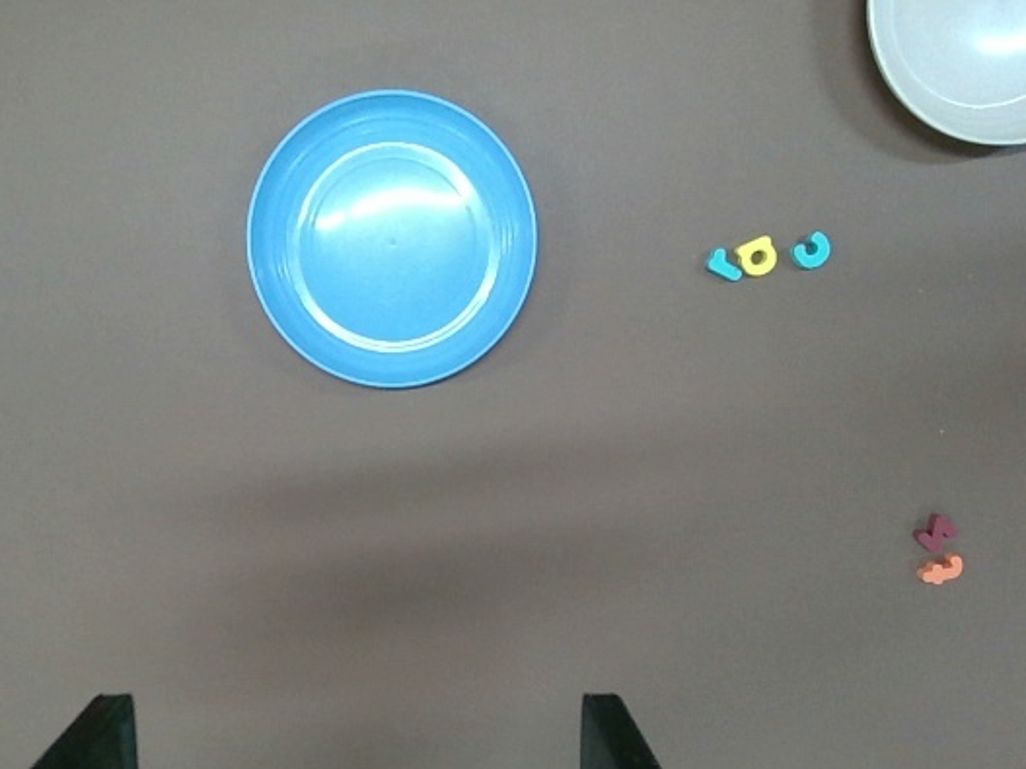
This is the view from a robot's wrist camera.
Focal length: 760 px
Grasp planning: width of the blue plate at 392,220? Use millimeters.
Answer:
approx. 198 millimeters
